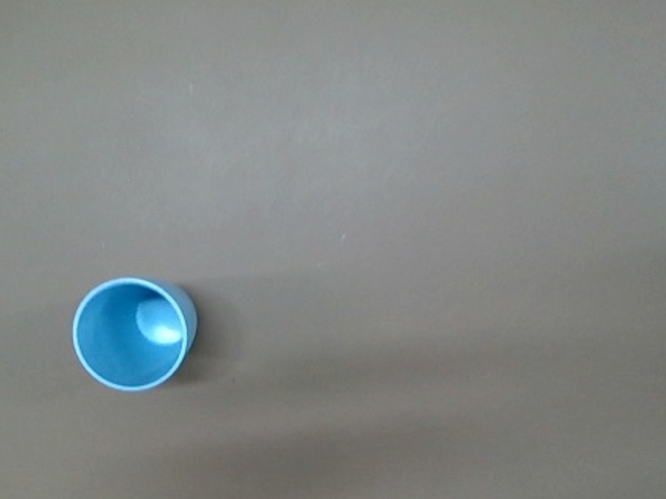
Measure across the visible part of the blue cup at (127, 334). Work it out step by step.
Physical span ≈ 8.5 cm
Opposite edges: (73, 334), (193, 334)
Apparent span = 193 - 73 = 120 px
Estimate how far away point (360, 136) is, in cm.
47.9
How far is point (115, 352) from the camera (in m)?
0.471
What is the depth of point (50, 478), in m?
0.535
